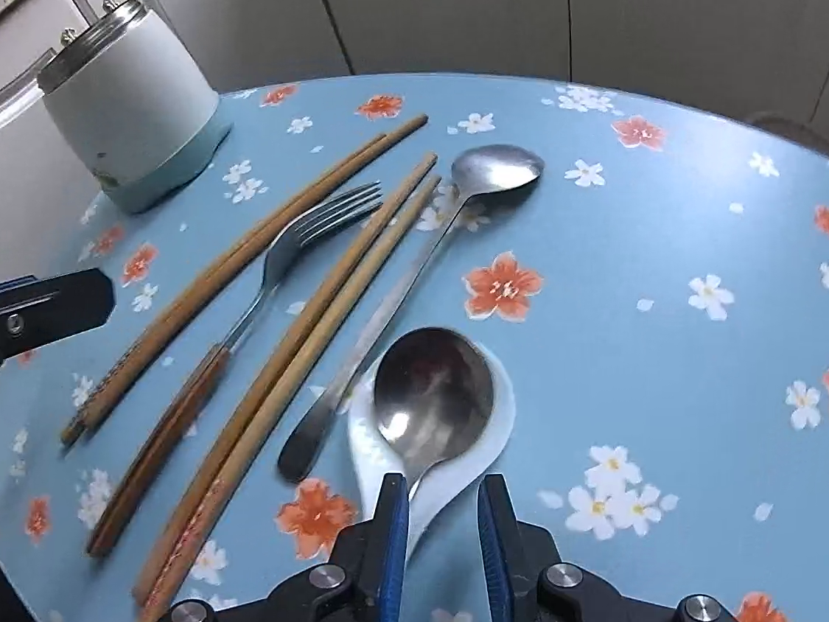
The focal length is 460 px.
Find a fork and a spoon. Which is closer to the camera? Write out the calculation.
Fork: pixel (334, 215), depth ~ 18.8 cm
Spoon: pixel (432, 388), depth ~ 14.2 cm
Compare the depths: 14.2 < 18.8
Closer: spoon
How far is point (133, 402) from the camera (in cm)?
18.4
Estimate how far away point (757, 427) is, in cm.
13.0
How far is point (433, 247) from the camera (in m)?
0.181
